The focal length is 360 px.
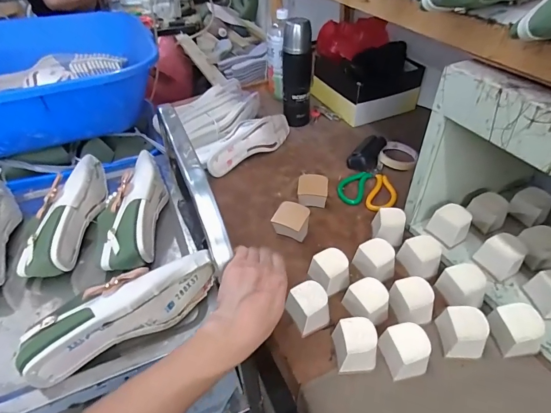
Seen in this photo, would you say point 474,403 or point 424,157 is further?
point 424,157

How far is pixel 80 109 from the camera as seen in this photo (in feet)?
2.370

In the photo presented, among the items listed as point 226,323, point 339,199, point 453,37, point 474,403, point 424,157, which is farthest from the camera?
point 339,199

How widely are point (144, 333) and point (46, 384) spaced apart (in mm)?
112

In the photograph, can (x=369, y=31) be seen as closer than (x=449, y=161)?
No

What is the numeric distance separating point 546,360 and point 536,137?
281 mm

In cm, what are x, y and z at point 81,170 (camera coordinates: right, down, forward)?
(-32.3, -6.0, 59.4)

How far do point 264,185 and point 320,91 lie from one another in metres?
0.387

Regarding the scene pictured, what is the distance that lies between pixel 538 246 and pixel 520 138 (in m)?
0.232

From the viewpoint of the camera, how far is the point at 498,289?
0.523 metres

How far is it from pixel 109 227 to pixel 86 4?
175.0cm

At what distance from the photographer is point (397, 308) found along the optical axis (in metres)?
0.488

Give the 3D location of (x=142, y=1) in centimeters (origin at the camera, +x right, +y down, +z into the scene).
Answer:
(-63.7, -98.3, 171.0)

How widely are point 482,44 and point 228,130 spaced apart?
52.1cm

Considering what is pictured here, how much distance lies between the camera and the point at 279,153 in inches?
32.12

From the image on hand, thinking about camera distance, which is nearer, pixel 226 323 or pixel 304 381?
pixel 226 323

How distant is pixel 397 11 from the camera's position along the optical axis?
1.779 ft

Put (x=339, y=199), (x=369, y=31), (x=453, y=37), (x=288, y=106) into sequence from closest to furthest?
(x=453, y=37) → (x=339, y=199) → (x=288, y=106) → (x=369, y=31)

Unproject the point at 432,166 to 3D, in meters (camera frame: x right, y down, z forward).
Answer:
(0.240, -0.061, 0.543)

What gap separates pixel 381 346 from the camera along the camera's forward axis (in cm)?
45.6

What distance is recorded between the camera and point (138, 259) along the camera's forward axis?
51.9cm

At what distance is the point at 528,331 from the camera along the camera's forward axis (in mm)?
427

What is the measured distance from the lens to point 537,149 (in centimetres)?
38.6
